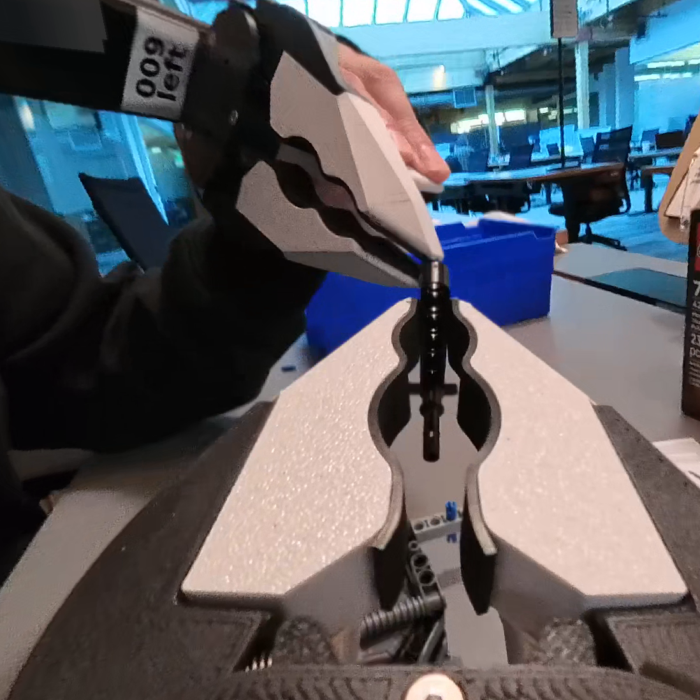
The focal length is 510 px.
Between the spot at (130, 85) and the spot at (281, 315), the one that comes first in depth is the spot at (130, 85).
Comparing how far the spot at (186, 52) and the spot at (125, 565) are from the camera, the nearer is the spot at (125, 565).
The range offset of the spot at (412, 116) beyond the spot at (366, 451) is 0.123 meters.
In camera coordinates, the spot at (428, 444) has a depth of 0.141 meters.
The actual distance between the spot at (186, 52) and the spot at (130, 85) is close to 0.029 meters.
